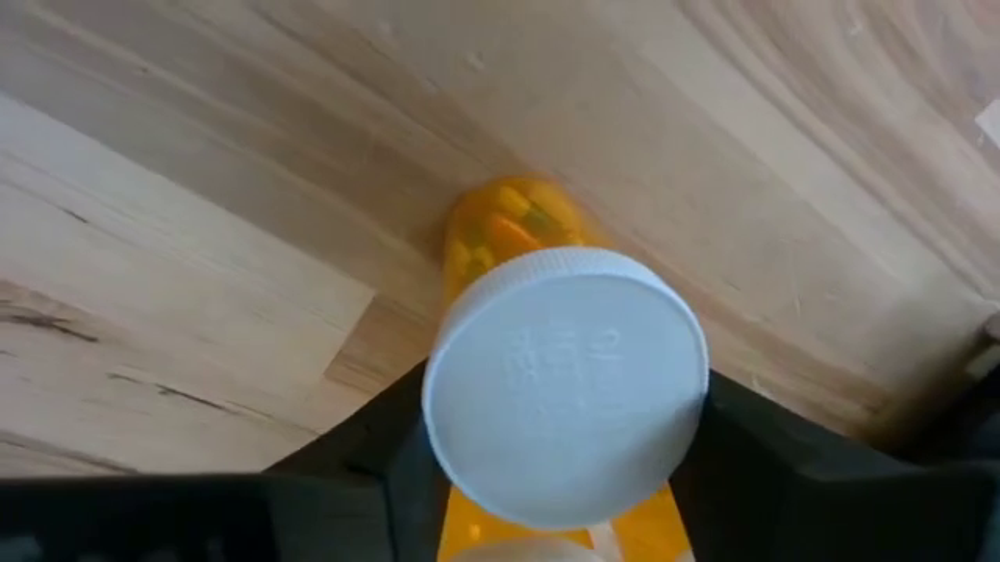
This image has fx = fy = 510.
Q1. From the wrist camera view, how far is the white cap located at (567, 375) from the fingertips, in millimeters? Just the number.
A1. 33

